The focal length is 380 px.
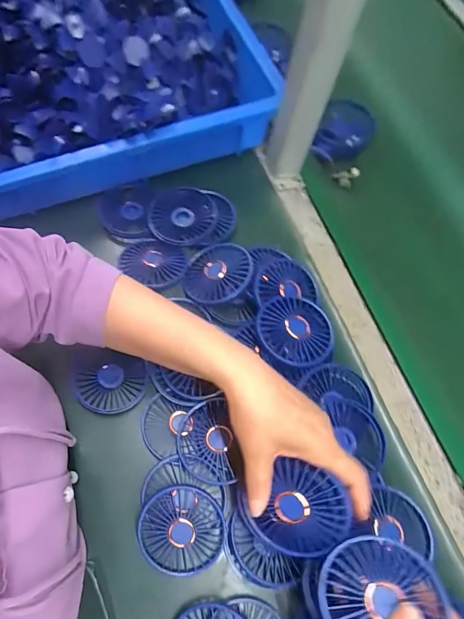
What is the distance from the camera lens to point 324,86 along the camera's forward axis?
49.2cm

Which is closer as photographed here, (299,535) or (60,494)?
(60,494)

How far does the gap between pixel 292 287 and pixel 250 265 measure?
0.183 ft

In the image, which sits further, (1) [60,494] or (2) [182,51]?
(2) [182,51]

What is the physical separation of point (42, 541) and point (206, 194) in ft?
1.46

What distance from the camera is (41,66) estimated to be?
45.8cm

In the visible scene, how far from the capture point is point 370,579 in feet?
0.90

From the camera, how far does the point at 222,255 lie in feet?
1.62

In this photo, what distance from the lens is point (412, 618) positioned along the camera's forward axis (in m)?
0.25

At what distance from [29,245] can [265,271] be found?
10.47 inches

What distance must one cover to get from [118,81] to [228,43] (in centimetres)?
17.9

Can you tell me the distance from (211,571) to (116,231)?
1.376 ft

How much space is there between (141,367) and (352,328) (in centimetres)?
26.1

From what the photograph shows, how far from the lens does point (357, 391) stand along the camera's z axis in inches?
16.75

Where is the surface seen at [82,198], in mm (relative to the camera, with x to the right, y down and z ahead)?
(-213, -145, 518)

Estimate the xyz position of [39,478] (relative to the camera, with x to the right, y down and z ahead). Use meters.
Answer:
(-0.149, 0.131, 0.255)

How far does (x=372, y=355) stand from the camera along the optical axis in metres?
0.47

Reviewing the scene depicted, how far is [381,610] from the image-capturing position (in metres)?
0.27

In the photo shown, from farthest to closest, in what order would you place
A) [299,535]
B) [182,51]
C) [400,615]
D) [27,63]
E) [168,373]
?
[182,51], [27,63], [168,373], [299,535], [400,615]

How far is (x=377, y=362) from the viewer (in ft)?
1.55

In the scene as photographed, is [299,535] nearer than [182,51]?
Yes

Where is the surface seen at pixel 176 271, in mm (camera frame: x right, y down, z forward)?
(-77, -41, 478)

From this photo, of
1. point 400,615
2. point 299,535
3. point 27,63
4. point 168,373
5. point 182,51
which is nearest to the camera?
point 400,615
